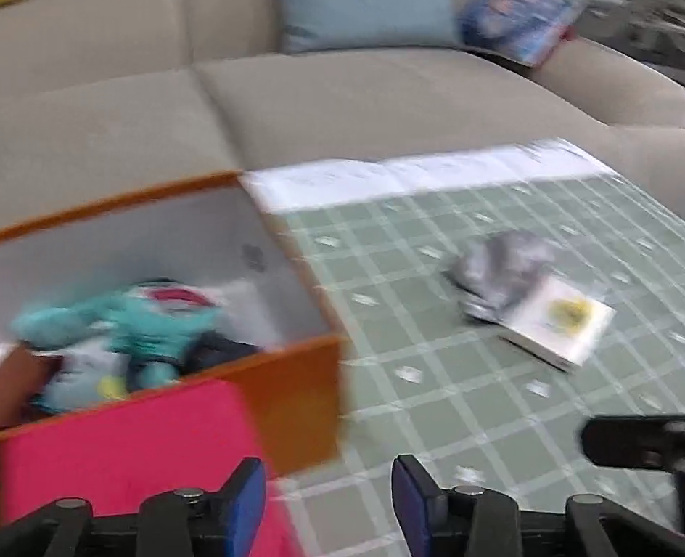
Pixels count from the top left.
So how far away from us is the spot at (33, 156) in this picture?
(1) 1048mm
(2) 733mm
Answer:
2
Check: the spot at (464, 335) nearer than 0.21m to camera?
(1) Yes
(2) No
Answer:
2
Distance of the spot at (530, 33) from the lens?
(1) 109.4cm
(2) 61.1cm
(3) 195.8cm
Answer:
1
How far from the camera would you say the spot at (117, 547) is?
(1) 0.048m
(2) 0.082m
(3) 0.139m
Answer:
2
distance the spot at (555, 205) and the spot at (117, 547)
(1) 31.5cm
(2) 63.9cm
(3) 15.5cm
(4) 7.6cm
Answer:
2
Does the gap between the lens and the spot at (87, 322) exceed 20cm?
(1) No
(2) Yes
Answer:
2
